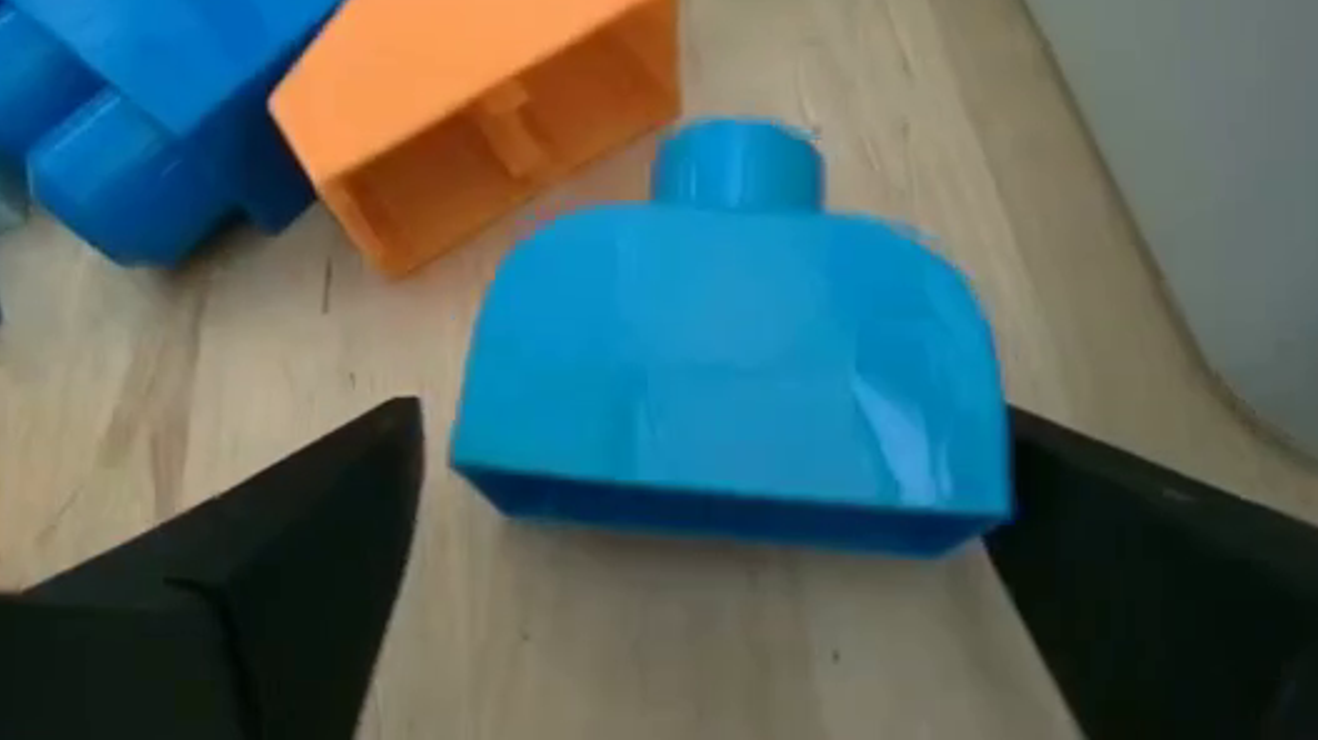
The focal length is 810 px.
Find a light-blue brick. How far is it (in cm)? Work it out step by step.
Location: (729, 363)
Opposite edges: (481, 304), (997, 355)
Size in the image = √((997 − 481)² + (355 − 304)²) = 519 px
Actual size ≈ 5.7 cm
Depth = focal length × actual size / size in the image = 810 × 5.7 / 519 = 8.9 cm
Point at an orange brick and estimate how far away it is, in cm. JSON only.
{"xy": [481, 66], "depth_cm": 11.9}
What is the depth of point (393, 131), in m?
0.115
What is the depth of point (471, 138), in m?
0.134
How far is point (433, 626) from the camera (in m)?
0.115
